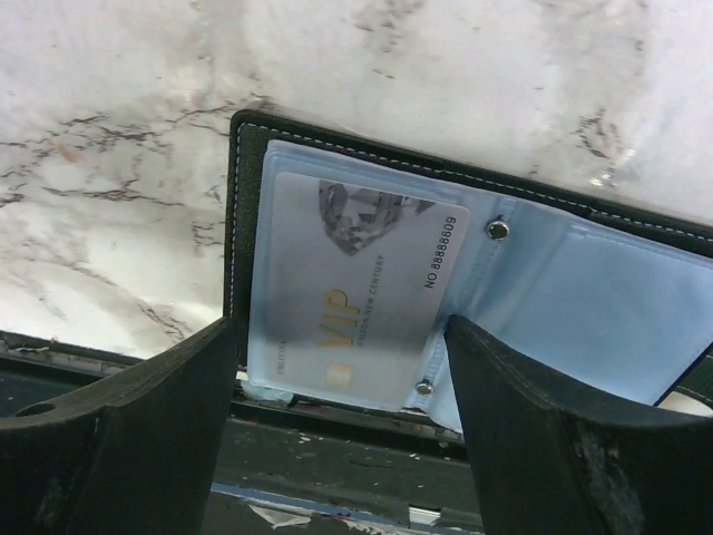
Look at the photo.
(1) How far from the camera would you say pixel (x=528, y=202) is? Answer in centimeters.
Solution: 12.2
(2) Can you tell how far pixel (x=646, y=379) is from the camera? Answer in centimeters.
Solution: 14.8
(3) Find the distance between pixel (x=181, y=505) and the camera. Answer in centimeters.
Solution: 9.9
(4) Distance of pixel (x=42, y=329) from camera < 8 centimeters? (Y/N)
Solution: N.
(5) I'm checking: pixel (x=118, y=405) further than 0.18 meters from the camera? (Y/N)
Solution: N.
